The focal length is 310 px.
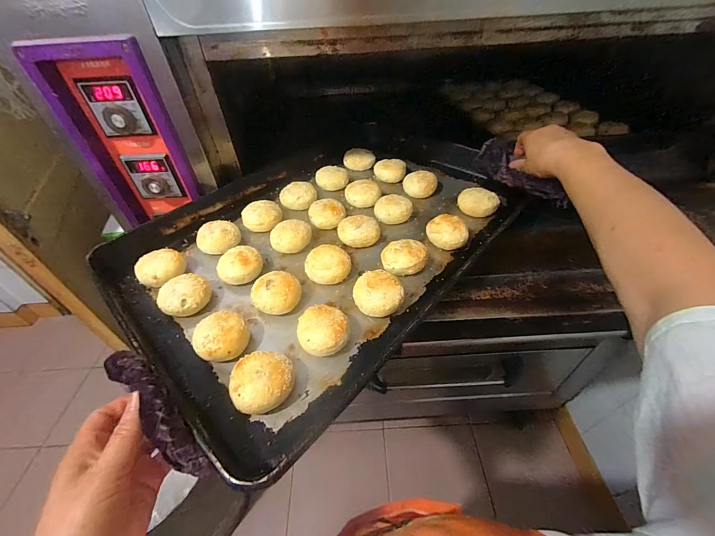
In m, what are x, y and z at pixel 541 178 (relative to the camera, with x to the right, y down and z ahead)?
(0.265, -0.129, 0.440)

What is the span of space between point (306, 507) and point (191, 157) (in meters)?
1.393

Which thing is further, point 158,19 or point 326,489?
point 326,489

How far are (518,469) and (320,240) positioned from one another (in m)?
1.369

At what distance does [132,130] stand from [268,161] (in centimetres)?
20.3

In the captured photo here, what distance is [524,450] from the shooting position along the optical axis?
1259 mm

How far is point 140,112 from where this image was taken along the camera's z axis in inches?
17.05

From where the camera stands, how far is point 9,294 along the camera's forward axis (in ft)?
6.237

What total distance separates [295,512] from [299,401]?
1.279 metres

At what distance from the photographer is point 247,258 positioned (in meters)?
0.414

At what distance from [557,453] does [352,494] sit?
848mm

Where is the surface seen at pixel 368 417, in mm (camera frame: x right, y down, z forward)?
(49, 698, 1426)

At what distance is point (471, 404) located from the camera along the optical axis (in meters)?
1.370

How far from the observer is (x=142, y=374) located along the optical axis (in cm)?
23.6

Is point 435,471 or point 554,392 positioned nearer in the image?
point 554,392

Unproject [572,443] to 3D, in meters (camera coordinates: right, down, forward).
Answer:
(0.840, 0.685, 1.191)

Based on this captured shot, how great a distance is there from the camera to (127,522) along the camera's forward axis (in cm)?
21.6

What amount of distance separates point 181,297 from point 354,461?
130.9 centimetres

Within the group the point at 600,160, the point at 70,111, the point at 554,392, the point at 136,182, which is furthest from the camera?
the point at 554,392

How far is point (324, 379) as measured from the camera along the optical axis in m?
0.319

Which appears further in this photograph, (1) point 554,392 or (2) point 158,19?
(1) point 554,392

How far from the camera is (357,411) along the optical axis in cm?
143.3

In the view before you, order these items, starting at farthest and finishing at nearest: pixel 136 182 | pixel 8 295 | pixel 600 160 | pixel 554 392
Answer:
pixel 8 295, pixel 554 392, pixel 136 182, pixel 600 160
